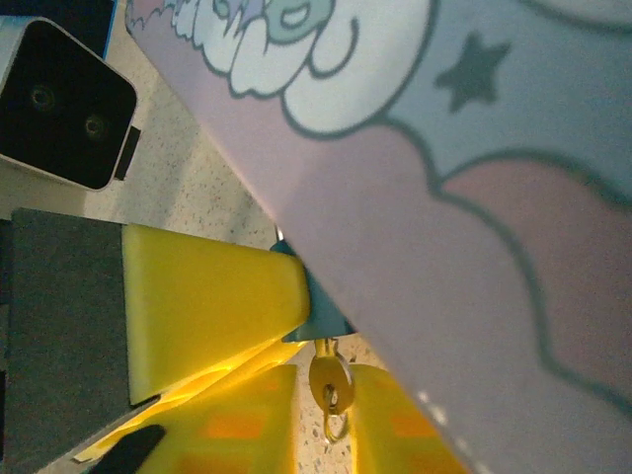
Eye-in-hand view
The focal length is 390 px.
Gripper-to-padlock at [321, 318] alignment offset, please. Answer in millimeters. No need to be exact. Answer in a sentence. Slide 0 millimeters left and 17 millimeters up.
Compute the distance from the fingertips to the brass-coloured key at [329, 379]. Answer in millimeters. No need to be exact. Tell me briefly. 3 millimeters.
